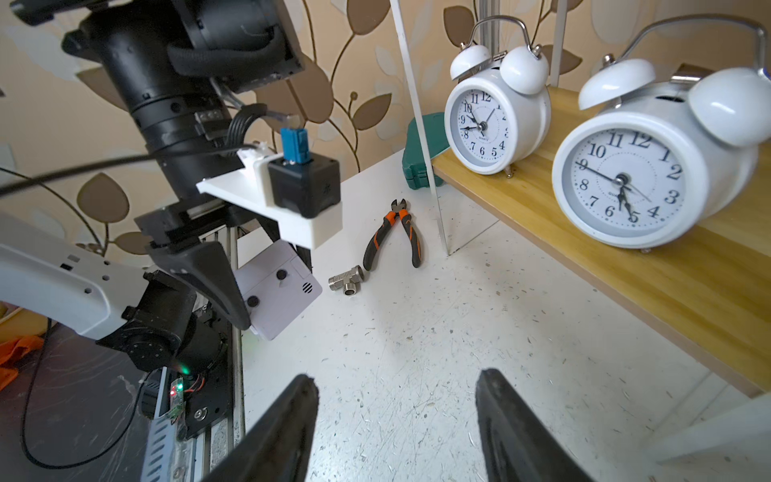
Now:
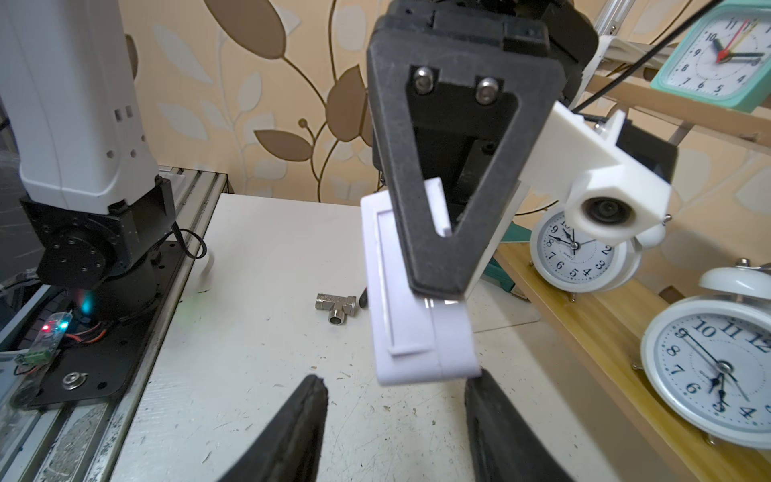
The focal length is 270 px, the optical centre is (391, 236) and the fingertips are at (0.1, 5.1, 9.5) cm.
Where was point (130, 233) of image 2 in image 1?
[153, 321]
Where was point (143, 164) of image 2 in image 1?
[122, 276]
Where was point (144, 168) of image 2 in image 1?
[127, 278]
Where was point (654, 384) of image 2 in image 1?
[576, 225]
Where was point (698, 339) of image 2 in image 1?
[596, 163]
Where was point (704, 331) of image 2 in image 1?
[598, 153]
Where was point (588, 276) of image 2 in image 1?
[505, 149]
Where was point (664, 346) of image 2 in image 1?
[577, 184]
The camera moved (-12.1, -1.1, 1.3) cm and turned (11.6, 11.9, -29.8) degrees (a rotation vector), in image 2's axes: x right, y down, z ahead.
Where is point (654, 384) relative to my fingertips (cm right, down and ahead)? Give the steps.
In image 1: (576, 225)
Lens distortion: small
With the camera's turn undone = (576, 225) rotated by (-11.6, -11.9, 29.8) degrees = (480, 351)
Parallax in x = 480 - 654 = -174 px
Pixels from centre = 480 - 391 = 89 px
Depth = (focal length * move right - pixels from centre * move ahead) / parallax = (270 * (-12.1) - 89 * 1.3) / (-174) = (-3267 - 115.7) / (-174) = -3382.7 / (-174) = 19.4 cm
Right of the camera: about 18.9 cm
Down from the camera: about 10.0 cm
From the fingertips = (right, down, depth) - fingertips = (18.9, 10.0, 19.4) - (0.1, 5.1, 9.5) = (18.8, 4.9, 9.9) cm
Between the fingers? no
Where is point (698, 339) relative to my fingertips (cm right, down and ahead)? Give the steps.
In image 1: (596, 163)
Lens distortion: small
With the camera's turn undone = (596, 163) rotated by (-11.6, -11.9, 29.8) degrees = (516, 306)
Parallax in x = 516 - 698 = -182 px
Pixels from centre = 516 - 391 = 125 px
Depth = (focal length * move right - pixels from centre * move ahead) / parallax = (270 * (-12.1) - 125 * 1.3) / (-182) = (-3267 - 162.5) / (-182) = -3429.5 / (-182) = 18.8 cm
Right of the camera: about 21.4 cm
Down from the camera: about 6.8 cm
From the fingertips = (right, down, depth) - fingertips = (21.4, 6.8, 18.8) - (0.1, 5.1, 9.5) = (21.3, 1.7, 9.3) cm
Between the fingers? no
